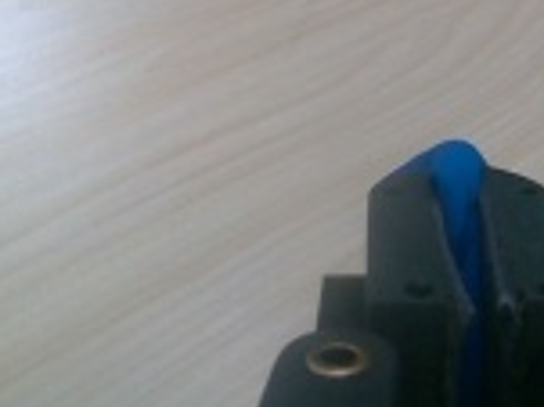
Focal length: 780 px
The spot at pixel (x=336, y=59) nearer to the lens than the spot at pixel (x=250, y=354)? No
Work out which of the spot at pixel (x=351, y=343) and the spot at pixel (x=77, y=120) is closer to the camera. The spot at pixel (x=351, y=343)
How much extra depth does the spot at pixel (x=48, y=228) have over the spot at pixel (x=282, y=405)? 22.4 centimeters
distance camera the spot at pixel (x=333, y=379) 6.9 centimeters
